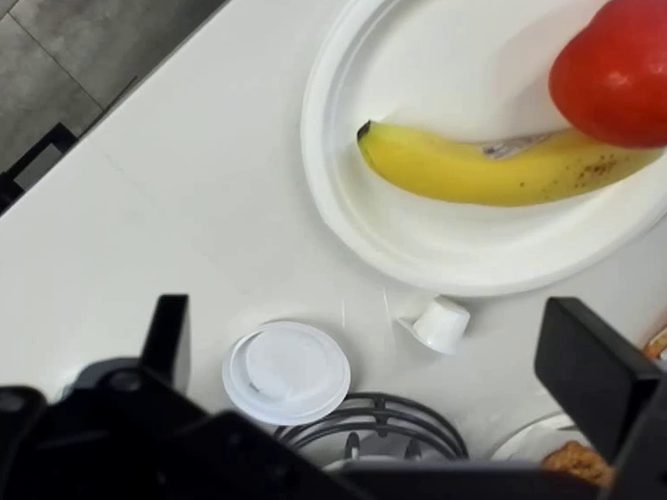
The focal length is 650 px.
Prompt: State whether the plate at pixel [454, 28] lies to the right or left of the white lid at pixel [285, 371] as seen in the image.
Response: right

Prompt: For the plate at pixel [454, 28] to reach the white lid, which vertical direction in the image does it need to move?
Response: down

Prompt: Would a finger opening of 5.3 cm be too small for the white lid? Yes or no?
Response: yes

